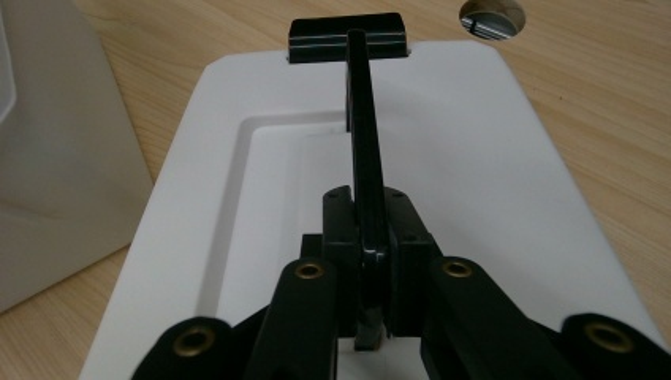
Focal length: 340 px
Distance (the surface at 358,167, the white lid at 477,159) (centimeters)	10.7
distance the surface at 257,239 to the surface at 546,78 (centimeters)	22.1
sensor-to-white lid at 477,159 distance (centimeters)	17.9
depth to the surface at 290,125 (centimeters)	20.7
